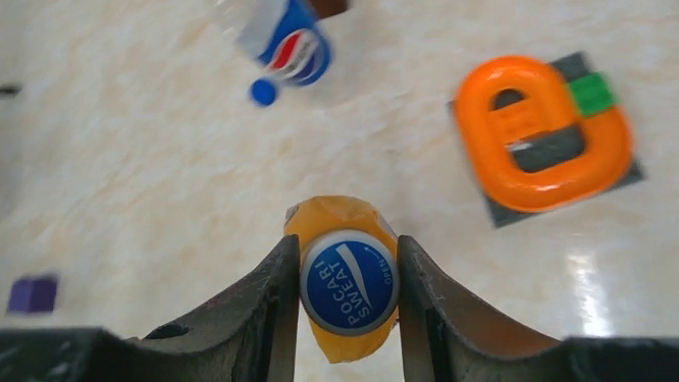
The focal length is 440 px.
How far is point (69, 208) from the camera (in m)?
0.542
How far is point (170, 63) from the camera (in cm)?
54.3
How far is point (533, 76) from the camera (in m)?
0.384
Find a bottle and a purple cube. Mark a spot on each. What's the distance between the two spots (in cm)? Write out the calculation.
Bottle: at (265, 13), depth ~ 32.4 cm
Purple cube: at (31, 298), depth ~ 49.1 cm
Gap across the image ~ 39.7 cm
Depth gap = 49.1 - 32.4 = 16.7 cm
Straight-line distance = sqrt(gap across the image**2 + depth gap**2) = sqrt(39.7**2 + 16.7**2) = 43.1 cm
